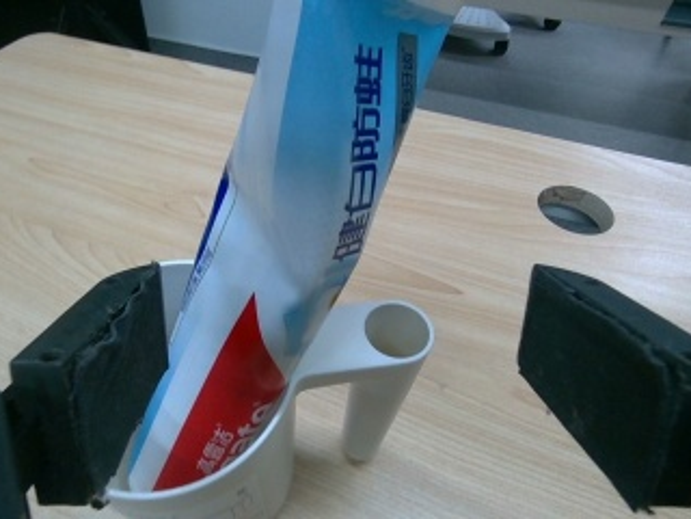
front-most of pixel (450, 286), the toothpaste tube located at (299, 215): the toothpaste tube located at (299, 215)
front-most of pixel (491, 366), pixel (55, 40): pixel (491, 366)
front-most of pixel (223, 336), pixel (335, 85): pixel (335, 85)
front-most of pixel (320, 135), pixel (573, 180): pixel (320, 135)
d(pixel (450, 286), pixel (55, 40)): 47.4 centimetres
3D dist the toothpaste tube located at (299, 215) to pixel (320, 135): 1.6 centimetres
